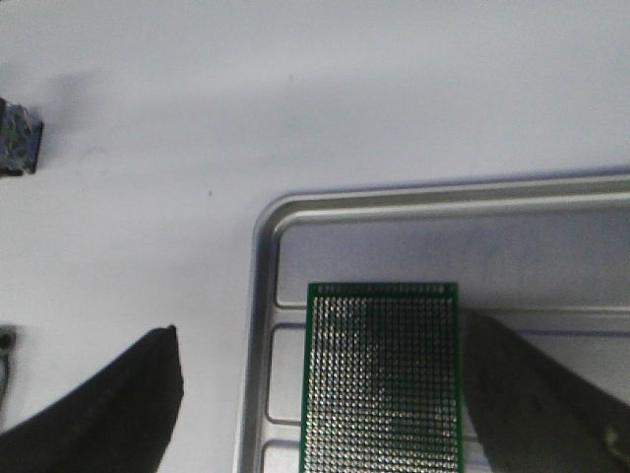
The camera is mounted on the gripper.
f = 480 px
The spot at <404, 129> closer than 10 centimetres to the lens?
No.
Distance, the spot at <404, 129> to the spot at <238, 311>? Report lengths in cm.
10.9 centimetres.
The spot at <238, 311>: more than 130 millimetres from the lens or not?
Yes.
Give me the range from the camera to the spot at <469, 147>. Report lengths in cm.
20.5 centimetres.
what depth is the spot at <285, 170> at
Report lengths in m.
0.229 metres.
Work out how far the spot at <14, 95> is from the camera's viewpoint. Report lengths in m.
0.301 metres.
